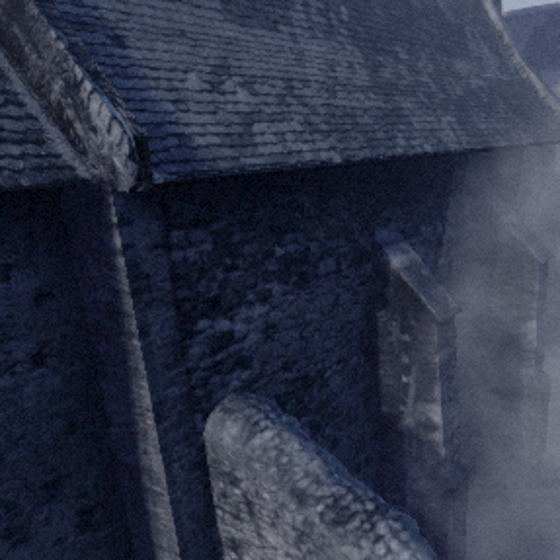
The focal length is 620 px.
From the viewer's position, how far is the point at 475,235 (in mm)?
11753

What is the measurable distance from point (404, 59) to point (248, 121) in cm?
521

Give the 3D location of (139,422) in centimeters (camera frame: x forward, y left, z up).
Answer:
(594, 131, -138)

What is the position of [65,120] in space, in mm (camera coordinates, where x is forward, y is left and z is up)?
(5548, 1705, 1243)

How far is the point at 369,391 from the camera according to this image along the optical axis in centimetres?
893

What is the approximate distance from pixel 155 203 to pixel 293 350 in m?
2.56

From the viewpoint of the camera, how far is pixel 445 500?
878 centimetres

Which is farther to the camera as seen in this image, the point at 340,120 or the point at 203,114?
the point at 340,120

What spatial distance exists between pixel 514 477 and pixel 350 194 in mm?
8017

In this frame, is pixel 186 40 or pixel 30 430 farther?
pixel 186 40

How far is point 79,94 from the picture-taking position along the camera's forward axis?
5277mm

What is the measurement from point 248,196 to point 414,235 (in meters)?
3.88

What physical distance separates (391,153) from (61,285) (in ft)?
14.6

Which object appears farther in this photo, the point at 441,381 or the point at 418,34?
the point at 418,34

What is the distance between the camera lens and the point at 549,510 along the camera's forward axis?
37.4 feet

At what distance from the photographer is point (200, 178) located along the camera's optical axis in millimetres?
5662

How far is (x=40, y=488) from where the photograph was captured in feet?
18.7

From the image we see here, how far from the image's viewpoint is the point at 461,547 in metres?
9.21

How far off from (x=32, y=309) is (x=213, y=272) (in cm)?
168

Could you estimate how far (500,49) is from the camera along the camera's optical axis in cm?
1518

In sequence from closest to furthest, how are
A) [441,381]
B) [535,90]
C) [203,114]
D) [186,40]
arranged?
1. [203,114]
2. [186,40]
3. [441,381]
4. [535,90]

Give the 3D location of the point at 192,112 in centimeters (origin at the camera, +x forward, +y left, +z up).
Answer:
(615, 76, 148)

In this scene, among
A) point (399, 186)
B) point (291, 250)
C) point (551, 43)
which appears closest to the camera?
point (291, 250)
